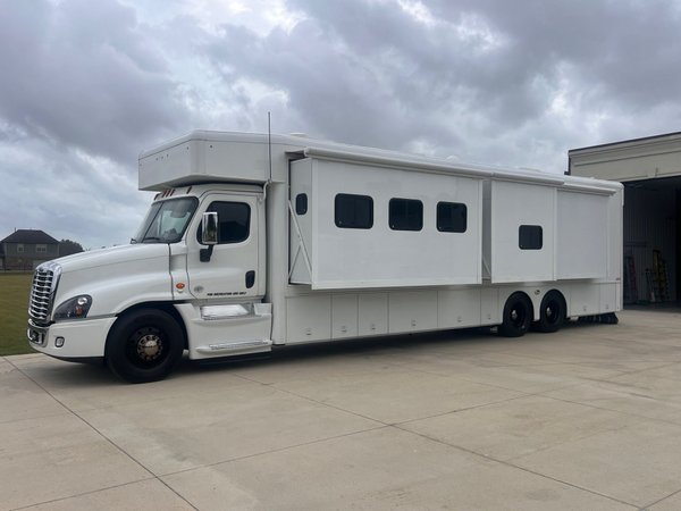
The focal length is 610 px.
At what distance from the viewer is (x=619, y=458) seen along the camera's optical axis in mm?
5277

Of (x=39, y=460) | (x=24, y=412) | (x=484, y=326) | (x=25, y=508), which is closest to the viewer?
(x=25, y=508)

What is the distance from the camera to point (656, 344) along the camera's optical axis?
41.0ft

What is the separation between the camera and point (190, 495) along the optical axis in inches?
178

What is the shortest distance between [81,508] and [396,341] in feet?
29.8

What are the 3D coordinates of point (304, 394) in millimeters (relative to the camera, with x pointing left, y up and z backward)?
(456, -1773, -7781)

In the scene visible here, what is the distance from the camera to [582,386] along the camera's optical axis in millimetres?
8180

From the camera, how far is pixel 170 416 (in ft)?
22.2

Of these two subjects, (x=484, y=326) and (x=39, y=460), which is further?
(x=484, y=326)

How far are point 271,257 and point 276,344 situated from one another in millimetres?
1374

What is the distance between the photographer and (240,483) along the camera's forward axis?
4.74 meters

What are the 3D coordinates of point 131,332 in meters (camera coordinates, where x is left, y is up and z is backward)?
(2.85, -1.04, -8.31)

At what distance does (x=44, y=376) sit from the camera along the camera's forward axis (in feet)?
30.3

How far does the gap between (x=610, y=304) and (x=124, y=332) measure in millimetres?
12126

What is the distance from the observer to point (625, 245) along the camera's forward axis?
25125 mm

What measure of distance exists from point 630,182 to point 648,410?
1640cm

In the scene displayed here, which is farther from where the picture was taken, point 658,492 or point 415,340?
point 415,340

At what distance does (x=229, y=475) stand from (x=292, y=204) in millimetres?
5515

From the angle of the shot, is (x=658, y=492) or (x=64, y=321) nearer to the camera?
(x=658, y=492)

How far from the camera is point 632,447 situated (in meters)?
5.56

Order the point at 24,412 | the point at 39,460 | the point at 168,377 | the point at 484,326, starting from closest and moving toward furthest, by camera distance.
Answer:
1. the point at 39,460
2. the point at 24,412
3. the point at 168,377
4. the point at 484,326

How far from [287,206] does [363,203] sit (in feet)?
4.12

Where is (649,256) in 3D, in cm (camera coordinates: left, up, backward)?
(-1341, -2, -2647)
